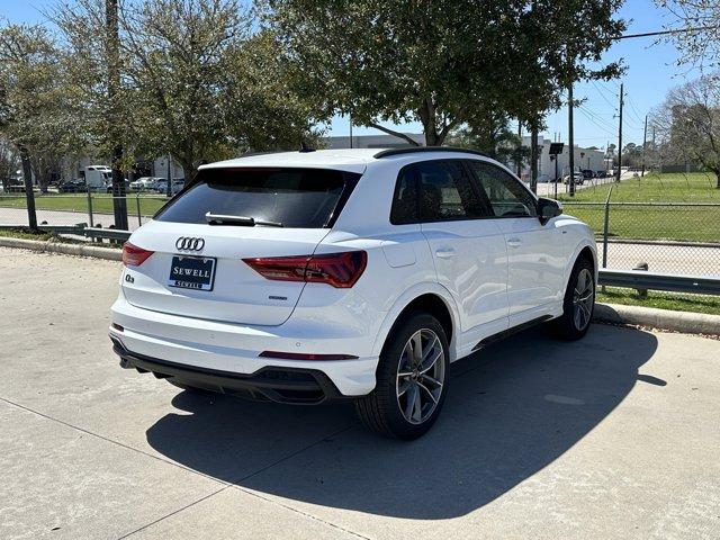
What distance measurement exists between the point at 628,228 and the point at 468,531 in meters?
16.6

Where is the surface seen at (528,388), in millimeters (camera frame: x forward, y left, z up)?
(5355, -1324, -934)

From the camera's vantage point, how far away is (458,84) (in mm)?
8719

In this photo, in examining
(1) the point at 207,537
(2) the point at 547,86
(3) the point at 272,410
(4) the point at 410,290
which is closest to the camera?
(1) the point at 207,537

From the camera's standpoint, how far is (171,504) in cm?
355

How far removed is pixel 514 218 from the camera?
219 inches

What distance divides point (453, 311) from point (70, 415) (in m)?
2.83

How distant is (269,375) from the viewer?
3.74 meters

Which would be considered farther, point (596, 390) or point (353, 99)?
point (353, 99)

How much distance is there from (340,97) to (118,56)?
16.2ft

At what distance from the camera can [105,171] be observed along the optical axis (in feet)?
206

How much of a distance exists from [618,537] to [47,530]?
2.73m

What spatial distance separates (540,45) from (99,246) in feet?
32.0

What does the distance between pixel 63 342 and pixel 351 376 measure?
14.3 ft

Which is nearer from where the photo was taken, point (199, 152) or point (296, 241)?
point (296, 241)

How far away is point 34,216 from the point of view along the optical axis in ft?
60.5

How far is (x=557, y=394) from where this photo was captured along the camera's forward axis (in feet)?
17.1

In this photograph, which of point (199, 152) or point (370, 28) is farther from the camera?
point (199, 152)

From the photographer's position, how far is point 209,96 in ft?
38.8

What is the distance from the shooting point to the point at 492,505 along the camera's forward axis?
11.5ft

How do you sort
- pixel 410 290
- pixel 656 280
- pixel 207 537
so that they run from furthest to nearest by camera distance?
pixel 656 280 > pixel 410 290 > pixel 207 537

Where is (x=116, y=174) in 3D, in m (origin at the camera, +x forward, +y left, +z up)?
(15.61, 5.59, 2.18)

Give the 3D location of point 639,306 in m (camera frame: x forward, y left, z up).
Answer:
(7.50, -3.08, -0.40)
